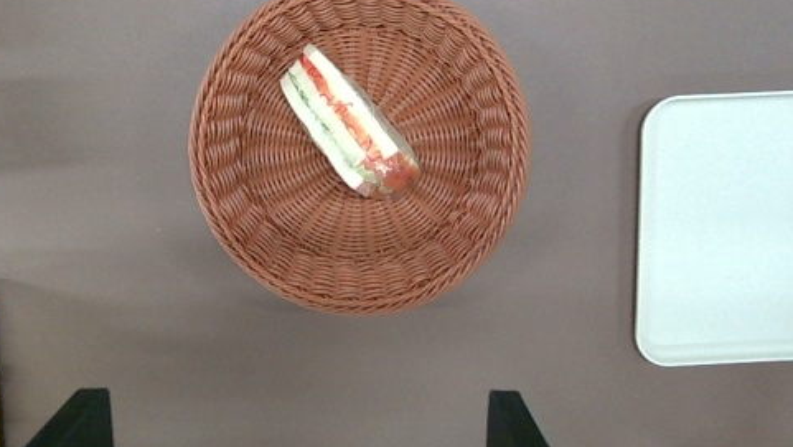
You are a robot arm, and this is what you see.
If this photo were printed and then turned round through a full circle, which side would the basket at (233, 203) be on, right or left?

left

To tow the basket at (233, 203) closer to the centre of the photo, which side of it should the rope be tied to, left or right?

right

